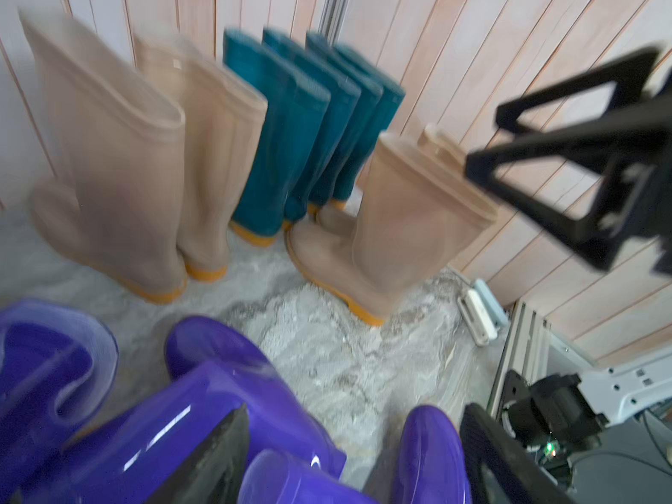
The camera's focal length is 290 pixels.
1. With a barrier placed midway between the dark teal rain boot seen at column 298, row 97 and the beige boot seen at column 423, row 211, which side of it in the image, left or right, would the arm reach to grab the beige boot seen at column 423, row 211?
Right.
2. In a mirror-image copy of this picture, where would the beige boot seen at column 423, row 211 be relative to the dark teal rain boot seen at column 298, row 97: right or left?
Left.
